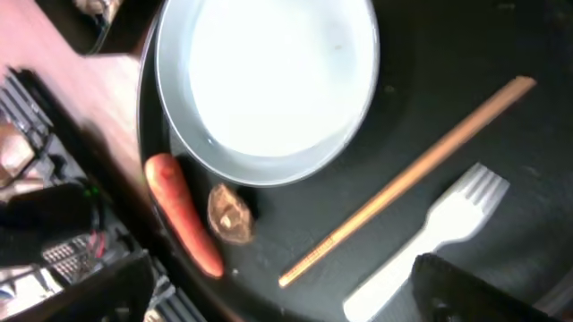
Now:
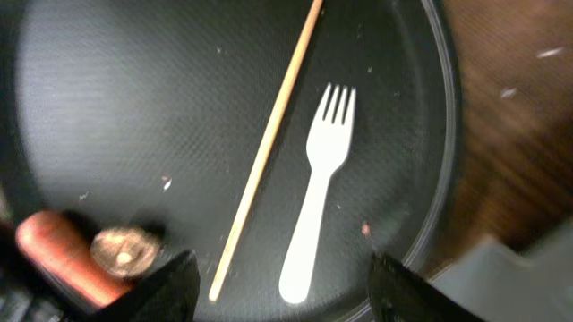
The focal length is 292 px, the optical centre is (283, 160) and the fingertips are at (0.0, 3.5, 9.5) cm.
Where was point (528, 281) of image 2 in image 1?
out of view
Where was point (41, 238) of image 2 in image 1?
[163, 178]
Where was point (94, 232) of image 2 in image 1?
[204, 187]
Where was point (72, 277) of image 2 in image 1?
[174, 218]
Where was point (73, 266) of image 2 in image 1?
[179, 211]
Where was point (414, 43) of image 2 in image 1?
out of view
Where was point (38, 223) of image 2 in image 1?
[162, 164]
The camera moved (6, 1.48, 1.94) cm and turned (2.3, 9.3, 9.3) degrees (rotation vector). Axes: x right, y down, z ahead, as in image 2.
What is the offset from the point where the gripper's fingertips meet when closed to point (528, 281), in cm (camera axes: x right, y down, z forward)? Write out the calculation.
In image 1: out of view, so can't triangulate
Depth ≈ 16.3 cm
Right of the camera ≈ 13.9 cm
Down from the camera ≈ 6.8 cm
From the fingertips = (right, down, depth) − fingertips = (13.9, 6.8, 16.3) − (0.0, 3.5, 9.5) = (13.9, 3.3, 6.8) cm
If I closed now, would that point be between the fingertips? no
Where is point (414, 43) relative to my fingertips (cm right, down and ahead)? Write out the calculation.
In image 1: out of view, so can't triangulate
Depth ≈ 17.2 cm
Right of the camera = (x − centre x) × depth / focal length = (414 − 283) × 17.2 / 292 = 7.7 cm
Down from the camera = (y − centre y) × depth / focal length = (43 − 160) × 17.2 / 292 = -6.9 cm
From the fingertips = (right, down, depth) − fingertips = (7.7, -6.9, 17.2) − (0.0, 3.5, 9.5) = (7.7, -10.4, 7.7) cm
If I closed now, would that point be between the fingertips? no
